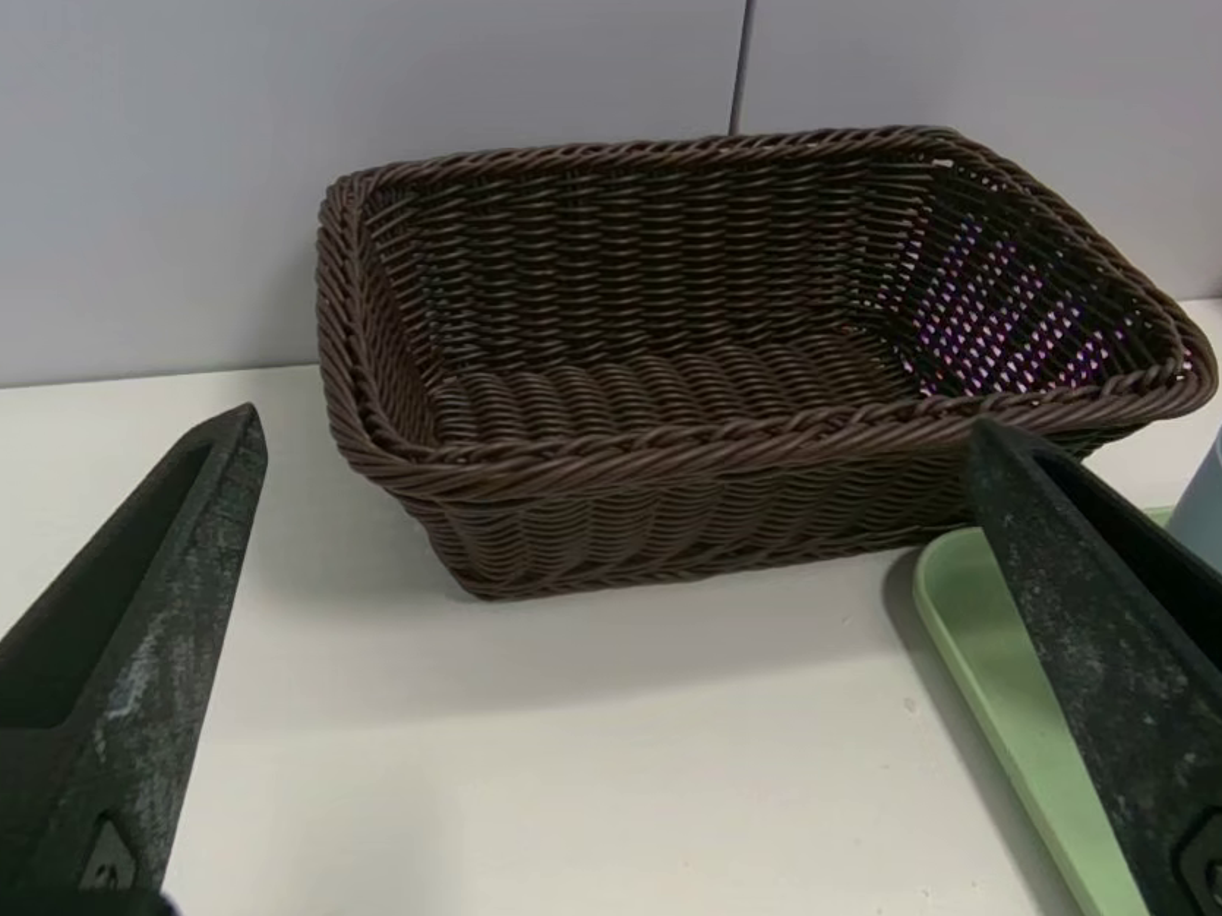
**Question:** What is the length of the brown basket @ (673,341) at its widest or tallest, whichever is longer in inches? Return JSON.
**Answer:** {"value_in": 11.6}

